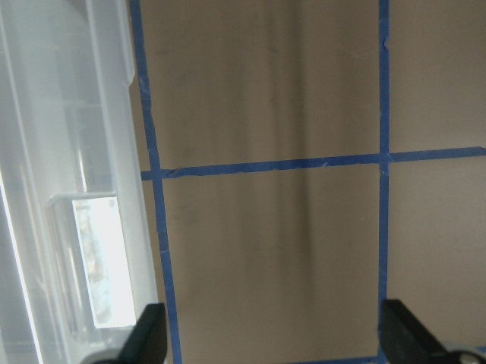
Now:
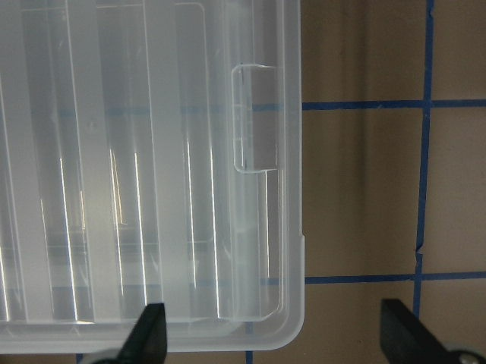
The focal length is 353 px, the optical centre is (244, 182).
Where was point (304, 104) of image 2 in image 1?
[230, 166]
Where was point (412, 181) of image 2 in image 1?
[370, 251]
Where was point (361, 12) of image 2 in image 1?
[294, 48]
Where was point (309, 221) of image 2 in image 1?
[246, 303]
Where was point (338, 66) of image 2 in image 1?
[269, 117]
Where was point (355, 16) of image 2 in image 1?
[286, 53]
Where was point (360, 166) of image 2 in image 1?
[304, 237]
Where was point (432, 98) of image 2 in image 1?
[390, 150]
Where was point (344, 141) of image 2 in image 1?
[283, 208]
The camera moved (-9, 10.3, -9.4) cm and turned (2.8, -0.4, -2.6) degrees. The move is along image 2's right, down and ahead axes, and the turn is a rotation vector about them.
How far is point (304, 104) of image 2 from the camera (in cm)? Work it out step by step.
Same point in image 1: (230, 166)
Lens distortion: small
Corrected for the turn = (230, 166) rotated by (-2.8, 0.4, 2.6) degrees = (233, 183)
Disparity in y = 183 - 104 = 79 px
Pixels from centre = 183 - 182 = 1 px
Depth = (focal length * move down - pixels from centre * move ahead) / disparity = (353 * 10.3 - 1 * (-9.4)) / 79 = (3635.9 - (-9.4)) / 79 = 3645.3 / 79 = 46.1 cm
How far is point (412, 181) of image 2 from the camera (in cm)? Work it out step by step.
Same point in image 1: (370, 251)
Lens distortion: small
Corrected for the turn = (370, 251) rotated by (-2.8, 0.4, 2.6) degrees = (371, 275)
Disparity in y = 275 - 181 = 94 px
Pixels from centre = 275 - 182 = 93 px
Depth = (focal length * move down - pixels from centre * move ahead) / disparity = (353 * 10.3 - 93 * (-9.4)) / 94 = (3635.9 - (-874.2)) / 94 = 4510.1 / 94 = 48.0 cm
